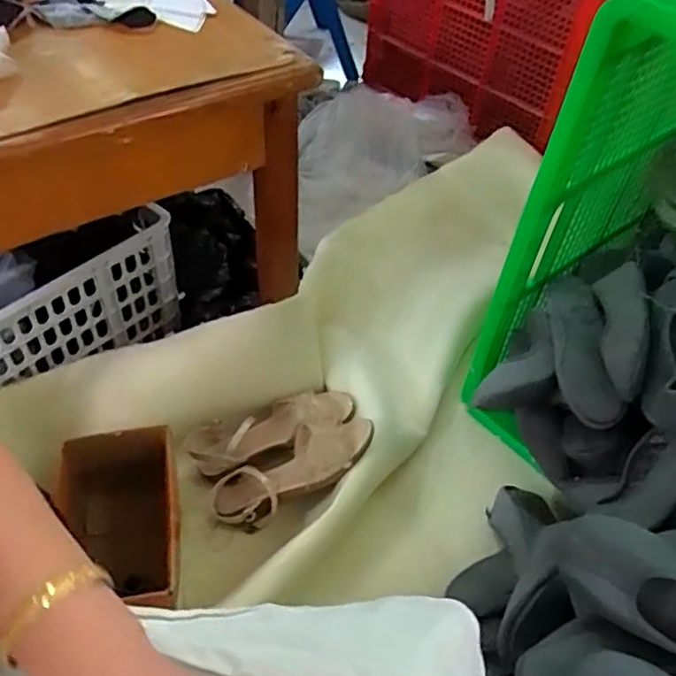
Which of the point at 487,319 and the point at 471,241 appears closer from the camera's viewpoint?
the point at 487,319

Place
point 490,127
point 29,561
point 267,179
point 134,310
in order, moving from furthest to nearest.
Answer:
point 490,127 → point 134,310 → point 267,179 → point 29,561

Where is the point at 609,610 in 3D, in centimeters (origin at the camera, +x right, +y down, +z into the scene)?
(26.4, 26.5, 63.1)

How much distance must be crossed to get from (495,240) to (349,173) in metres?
0.345

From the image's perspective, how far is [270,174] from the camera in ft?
2.477

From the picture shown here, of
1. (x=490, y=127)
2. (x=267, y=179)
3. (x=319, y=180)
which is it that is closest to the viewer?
(x=267, y=179)

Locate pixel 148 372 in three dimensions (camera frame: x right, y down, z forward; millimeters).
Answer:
(-281, 52, 958)

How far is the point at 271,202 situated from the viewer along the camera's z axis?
79.5 cm

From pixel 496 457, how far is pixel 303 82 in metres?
0.617

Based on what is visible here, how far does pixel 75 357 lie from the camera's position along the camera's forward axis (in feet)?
3.176

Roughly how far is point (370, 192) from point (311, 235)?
15.7 centimetres

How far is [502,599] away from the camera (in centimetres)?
80.5

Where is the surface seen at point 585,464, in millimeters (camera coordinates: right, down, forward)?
(329, 169, 862)

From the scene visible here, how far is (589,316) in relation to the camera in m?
0.893

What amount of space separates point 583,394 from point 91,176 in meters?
0.629

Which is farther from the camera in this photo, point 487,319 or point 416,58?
point 416,58

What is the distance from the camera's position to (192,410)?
3.197 ft

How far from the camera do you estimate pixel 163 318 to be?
3.550 ft

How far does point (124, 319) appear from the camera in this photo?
101.2 centimetres

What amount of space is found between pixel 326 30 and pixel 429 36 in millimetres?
415

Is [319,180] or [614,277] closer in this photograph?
[614,277]

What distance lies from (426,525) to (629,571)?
376mm

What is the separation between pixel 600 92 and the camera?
71.2 centimetres
